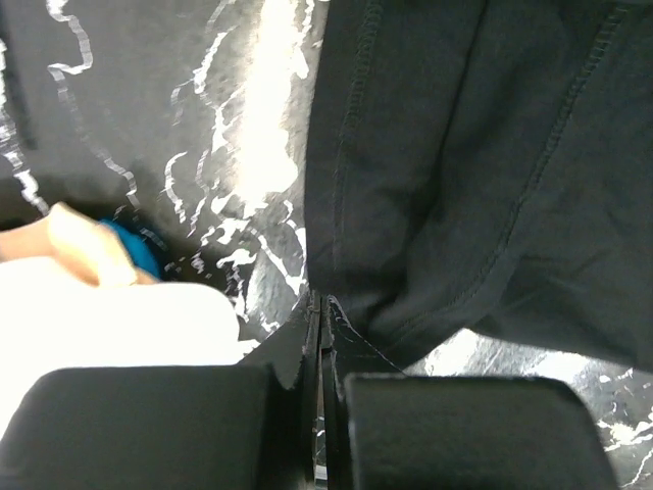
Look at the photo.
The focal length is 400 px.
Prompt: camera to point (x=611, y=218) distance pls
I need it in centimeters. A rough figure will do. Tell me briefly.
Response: Relative to the camera, point (x=611, y=218) sits at a depth of 19 cm.

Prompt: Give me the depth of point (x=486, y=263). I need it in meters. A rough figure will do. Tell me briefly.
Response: Point (x=486, y=263) appears at a camera distance of 0.18 m.

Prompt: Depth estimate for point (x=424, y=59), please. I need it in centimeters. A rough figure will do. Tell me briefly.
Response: From the lens, point (x=424, y=59) is about 15 cm away.

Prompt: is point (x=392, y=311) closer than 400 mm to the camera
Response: yes

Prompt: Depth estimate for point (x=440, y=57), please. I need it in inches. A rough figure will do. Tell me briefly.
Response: The camera sees point (x=440, y=57) at a depth of 6 in.

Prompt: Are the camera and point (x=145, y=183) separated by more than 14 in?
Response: no

